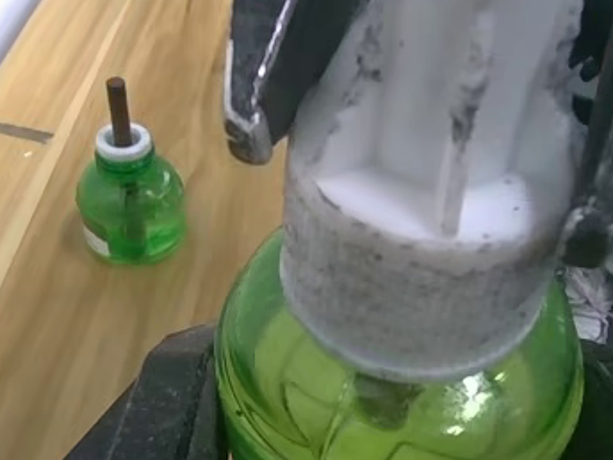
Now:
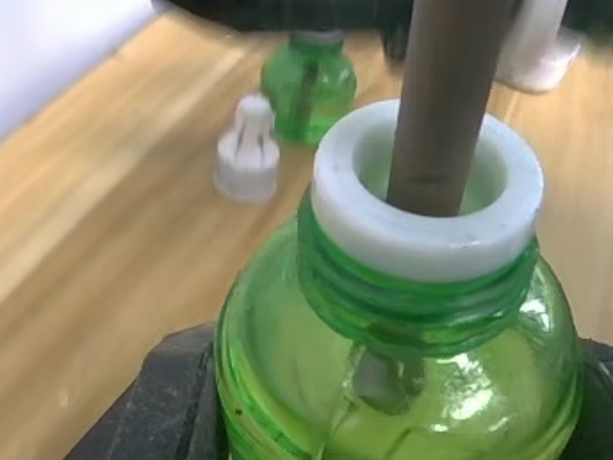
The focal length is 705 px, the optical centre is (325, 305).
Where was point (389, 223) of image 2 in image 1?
moved
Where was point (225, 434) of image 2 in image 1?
on the gripper
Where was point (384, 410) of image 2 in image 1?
moved
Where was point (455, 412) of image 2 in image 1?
moved
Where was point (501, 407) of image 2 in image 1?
moved
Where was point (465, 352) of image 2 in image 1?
moved
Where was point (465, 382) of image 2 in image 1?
moved
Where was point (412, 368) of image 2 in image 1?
moved
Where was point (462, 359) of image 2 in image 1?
moved
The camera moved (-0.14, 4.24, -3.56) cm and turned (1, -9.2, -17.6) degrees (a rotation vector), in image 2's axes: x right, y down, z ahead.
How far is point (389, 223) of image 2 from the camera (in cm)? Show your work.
Match in image 1: it moved, so can't triangulate
Depth ≈ 6.1 cm
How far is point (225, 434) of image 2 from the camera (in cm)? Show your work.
Match in image 1: it moves with the camera, so can't triangulate
Depth ≈ 7.9 cm
